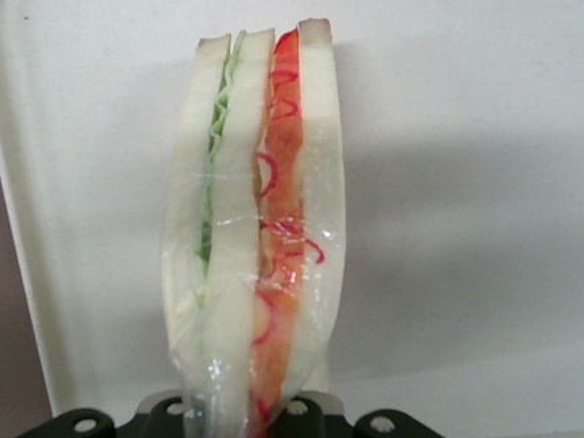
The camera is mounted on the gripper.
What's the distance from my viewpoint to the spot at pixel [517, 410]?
10.0 inches

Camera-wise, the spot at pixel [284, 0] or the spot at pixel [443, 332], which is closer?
The spot at pixel [284, 0]

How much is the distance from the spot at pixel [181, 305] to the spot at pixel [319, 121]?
2.4 inches

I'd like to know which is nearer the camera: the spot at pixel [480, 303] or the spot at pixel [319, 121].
The spot at pixel [319, 121]

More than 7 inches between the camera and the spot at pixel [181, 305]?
No

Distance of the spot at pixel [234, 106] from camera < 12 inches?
Yes

